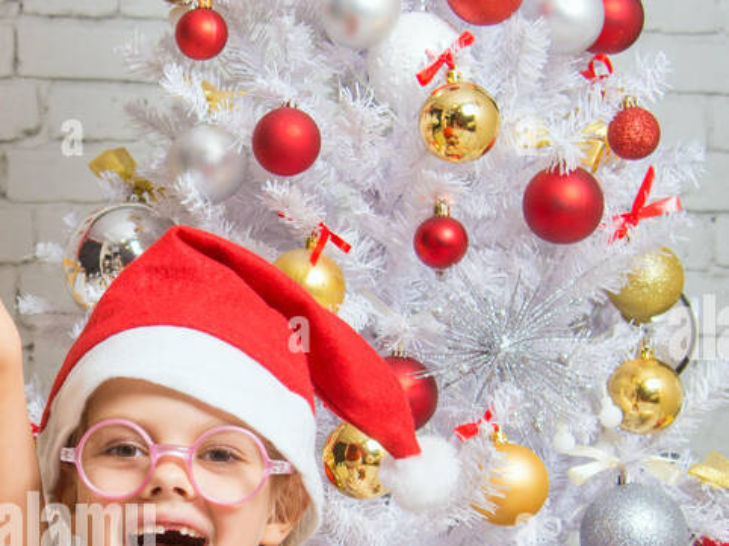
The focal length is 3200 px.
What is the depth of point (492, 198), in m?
2.85
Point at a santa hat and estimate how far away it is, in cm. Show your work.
Position in the image: (244, 365)
Edge pixels: (93, 310), (454, 457)
Apparent size = sqrt((454 - 93)^2 + (457 - 310)^2) = 390 px
Real size ≈ 28.5 cm
Depth = focal length * real size / apparent size = 3200 * 28.5 / 390 = 233.8 cm
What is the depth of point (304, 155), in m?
2.76
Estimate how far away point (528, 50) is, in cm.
282.3
